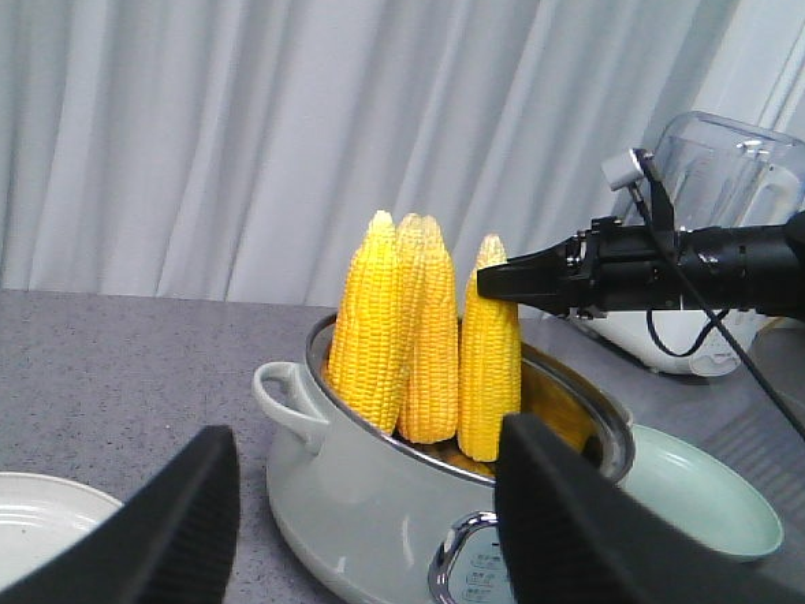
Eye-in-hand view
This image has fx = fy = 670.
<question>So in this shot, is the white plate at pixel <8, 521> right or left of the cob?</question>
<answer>left</answer>
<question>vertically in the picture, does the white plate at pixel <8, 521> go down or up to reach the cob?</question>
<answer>up</answer>
